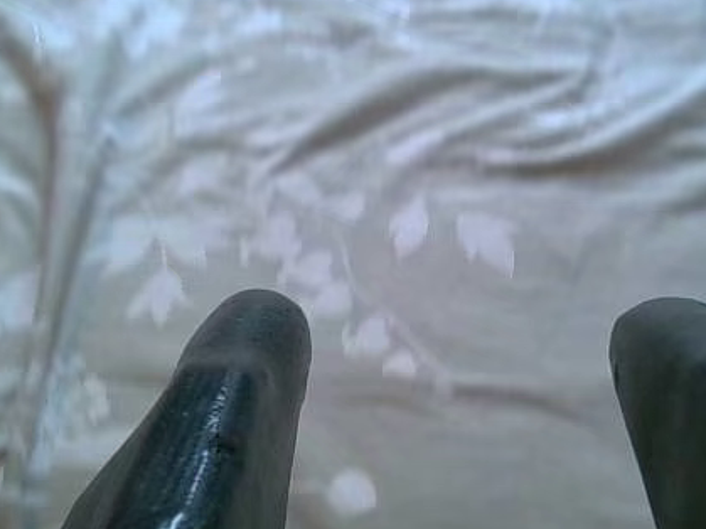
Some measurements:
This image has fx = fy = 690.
[request] What depth does the camera see the surface at (x=437, y=228) at? Give it in millimeters.
[reply] 367
[request] how far between the surface at (x=437, y=228) and the surface at (x=464, y=241)
Give it in millimeters.
[reply] 17
[request] Tell me the distance from the camera to the surface at (x=203, y=413). Give it in millimeters.
[reply] 67
[request] What's the depth to the surface at (x=524, y=497)? Give it in millimeters.
[reply] 292
[request] closer one? the surface at (x=464, y=241) / the surface at (x=534, y=526)
[reply] surface at (x=534, y=526)
[request] Report the point-to-point distance between the surface at (x=147, y=115) and the surface at (x=524, y=497). Give it in millimeters.
[reply] 300
